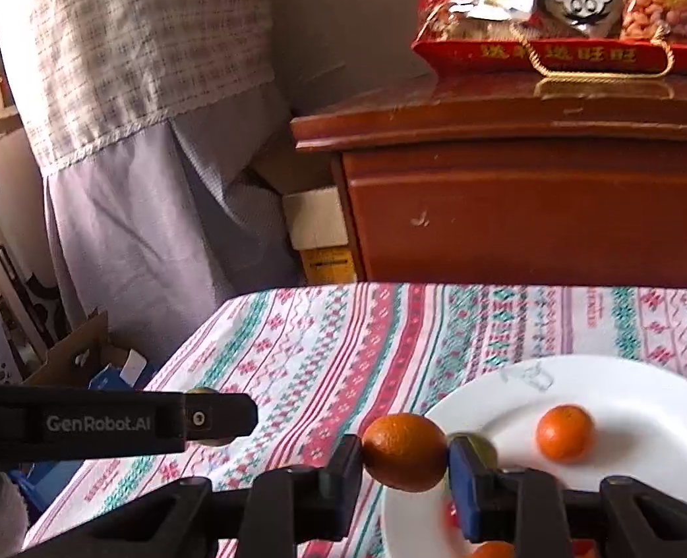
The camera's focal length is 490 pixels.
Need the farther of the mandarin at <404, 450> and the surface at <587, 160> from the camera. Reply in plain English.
I'd go with the surface at <587, 160>.

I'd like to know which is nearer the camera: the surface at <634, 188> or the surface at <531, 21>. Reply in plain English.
It's the surface at <634, 188>.

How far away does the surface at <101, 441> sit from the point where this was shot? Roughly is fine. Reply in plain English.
Around 12 cm.

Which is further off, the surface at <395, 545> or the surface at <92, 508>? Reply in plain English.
The surface at <92, 508> is further.

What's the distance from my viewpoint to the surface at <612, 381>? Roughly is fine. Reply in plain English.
About 26 cm.

